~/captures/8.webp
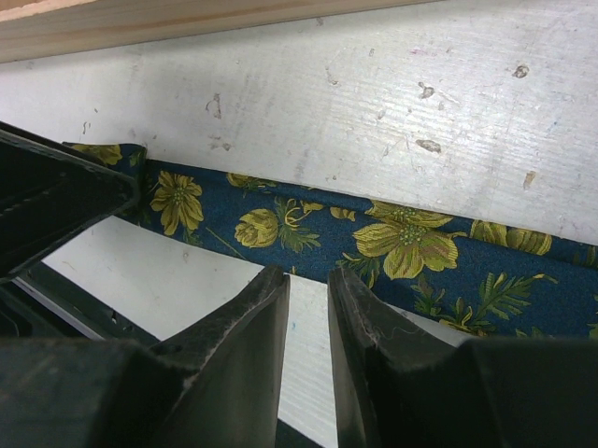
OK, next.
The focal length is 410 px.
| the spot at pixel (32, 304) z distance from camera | 327 millimetres. |
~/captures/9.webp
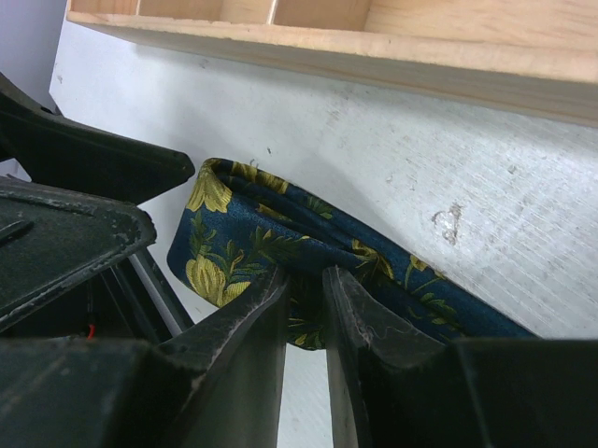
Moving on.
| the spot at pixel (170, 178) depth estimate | 217 millimetres. |
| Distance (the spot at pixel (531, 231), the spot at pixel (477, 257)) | 19 millimetres. |
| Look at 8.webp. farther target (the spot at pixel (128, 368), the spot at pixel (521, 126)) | The spot at pixel (521, 126). |
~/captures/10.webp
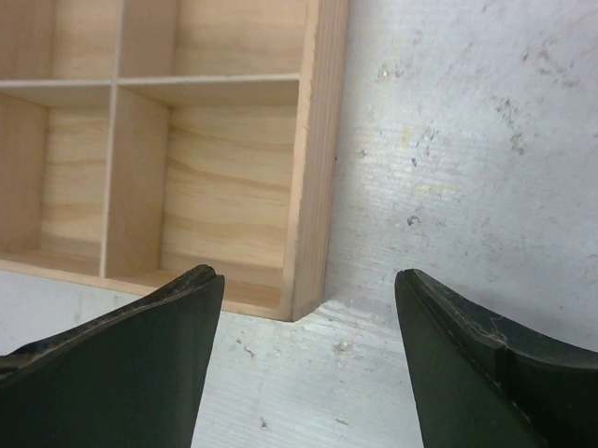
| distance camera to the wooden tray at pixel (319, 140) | 200 millimetres. |
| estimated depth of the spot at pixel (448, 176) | 208 millimetres. |
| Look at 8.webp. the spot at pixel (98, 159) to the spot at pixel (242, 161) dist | 74 millimetres. |
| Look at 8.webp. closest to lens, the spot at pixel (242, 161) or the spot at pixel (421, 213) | The spot at pixel (421, 213). |
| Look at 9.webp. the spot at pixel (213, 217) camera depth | 150 millimetres. |
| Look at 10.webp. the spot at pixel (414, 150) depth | 214 millimetres. |
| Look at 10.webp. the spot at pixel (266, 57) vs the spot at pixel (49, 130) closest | The spot at pixel (266, 57). |
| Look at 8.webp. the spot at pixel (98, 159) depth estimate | 214 millimetres. |
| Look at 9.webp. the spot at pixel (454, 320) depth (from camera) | 137 millimetres. |
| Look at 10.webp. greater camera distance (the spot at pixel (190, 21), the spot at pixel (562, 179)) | The spot at pixel (190, 21). |
